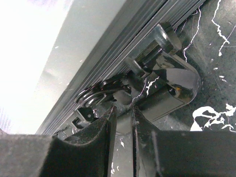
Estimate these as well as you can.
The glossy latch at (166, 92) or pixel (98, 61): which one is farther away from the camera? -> glossy latch at (166, 92)
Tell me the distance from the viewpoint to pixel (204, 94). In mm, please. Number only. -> 131
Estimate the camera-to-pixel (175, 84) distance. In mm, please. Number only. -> 116
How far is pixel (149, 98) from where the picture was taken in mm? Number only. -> 145
